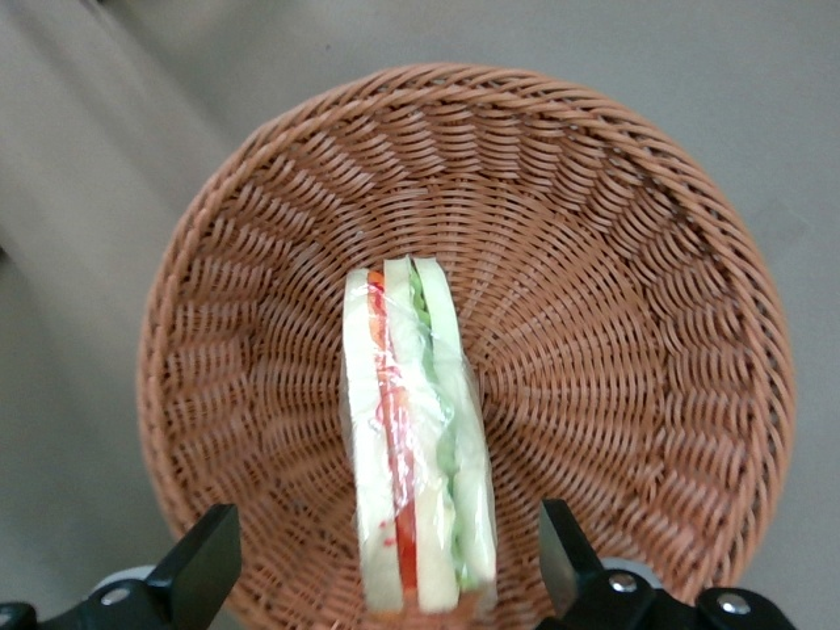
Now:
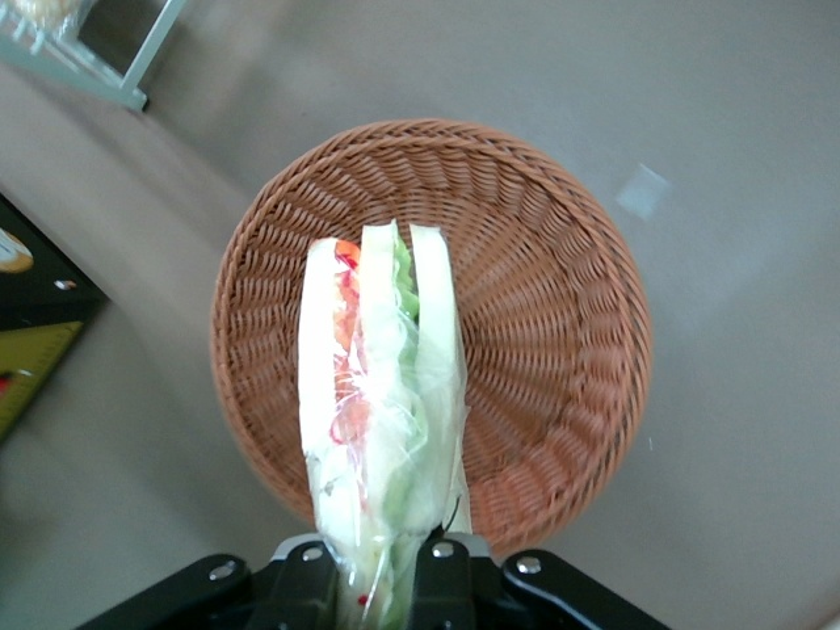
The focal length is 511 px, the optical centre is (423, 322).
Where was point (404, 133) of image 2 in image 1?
[482, 86]
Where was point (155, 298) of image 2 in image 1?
[74, 264]
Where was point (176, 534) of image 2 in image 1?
[47, 596]
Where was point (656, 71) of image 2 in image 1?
[819, 73]
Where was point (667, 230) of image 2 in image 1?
[794, 286]
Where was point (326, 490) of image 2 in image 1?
moved
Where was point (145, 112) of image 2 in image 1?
[101, 3]
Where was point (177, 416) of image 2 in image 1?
[79, 432]
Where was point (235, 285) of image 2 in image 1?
[192, 265]
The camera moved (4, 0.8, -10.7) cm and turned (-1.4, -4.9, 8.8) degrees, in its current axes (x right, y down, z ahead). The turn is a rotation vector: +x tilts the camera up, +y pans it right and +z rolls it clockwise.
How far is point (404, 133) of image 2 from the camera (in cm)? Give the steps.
In image 1: (482, 86)
Lens distortion: small
Corrected for the turn = (482, 86) rotated by (1.4, 4.9, -8.8) degrees = (489, 58)
Shift in x = 489 − 404 = 85 px
Pixels from centre = 489 − 423 = 66 px
Depth = (focal length × move right − pixels from centre × move ahead) ÷ shift = (511 × 4 − 66 × (-10.7)) ÷ 85 = (2044 − (-706.2)) ÷ 85 = 2750.2 ÷ 85 = 32.4 cm
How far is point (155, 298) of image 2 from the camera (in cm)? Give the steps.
In image 1: (74, 264)
Lens distortion: small
Corrected for the turn = (74, 264) rotated by (1.4, 4.9, -8.8) degrees = (129, 303)
Shift in x = 129 − 155 = -26 px
Pixels from centre = 129 − 423 = -294 px
Depth = (focal length × move right − pixels from centre × move ahead) ÷ shift = (511 × 4 − (-294) × (-10.7)) ÷ (-26) = (2044 − 3145.8) ÷ (-26) = -1101.8 ÷ (-26) = 42.4 cm
